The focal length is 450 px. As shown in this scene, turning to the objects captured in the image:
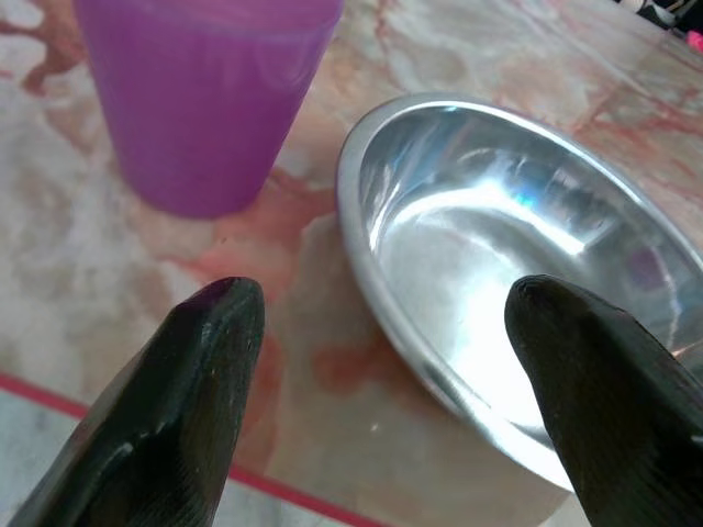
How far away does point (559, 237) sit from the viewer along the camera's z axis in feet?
0.727

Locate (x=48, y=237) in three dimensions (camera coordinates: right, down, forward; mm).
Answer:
(-98, -9, 142)

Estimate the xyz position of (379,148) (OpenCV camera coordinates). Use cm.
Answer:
(0.9, -4.4, 17.0)

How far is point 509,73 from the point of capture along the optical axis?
36.5cm

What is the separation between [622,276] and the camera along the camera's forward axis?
20.8 centimetres

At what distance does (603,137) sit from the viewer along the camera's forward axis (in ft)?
1.170

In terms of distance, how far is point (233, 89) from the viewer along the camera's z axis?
0.113 metres

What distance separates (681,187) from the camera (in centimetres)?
35.6

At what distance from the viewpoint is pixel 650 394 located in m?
0.061

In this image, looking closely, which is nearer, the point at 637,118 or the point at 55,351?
the point at 55,351

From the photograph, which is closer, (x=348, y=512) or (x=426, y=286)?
(x=348, y=512)

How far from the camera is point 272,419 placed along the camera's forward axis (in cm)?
13.3

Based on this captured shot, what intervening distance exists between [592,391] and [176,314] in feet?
0.224

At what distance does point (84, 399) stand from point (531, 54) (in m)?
0.443

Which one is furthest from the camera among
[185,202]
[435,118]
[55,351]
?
[435,118]

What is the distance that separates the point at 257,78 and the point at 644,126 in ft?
1.379

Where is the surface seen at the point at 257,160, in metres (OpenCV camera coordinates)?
(-0.033, -0.034, 0.148)

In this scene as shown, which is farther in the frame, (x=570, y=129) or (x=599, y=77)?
(x=599, y=77)

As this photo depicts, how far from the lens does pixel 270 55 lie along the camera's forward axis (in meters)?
0.111

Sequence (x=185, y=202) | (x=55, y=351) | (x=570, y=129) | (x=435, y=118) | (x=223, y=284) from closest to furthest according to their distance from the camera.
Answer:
(x=223, y=284) → (x=55, y=351) → (x=185, y=202) → (x=435, y=118) → (x=570, y=129)

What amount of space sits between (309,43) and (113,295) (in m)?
0.095

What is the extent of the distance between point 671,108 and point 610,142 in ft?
0.651

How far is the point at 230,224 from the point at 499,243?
123 mm
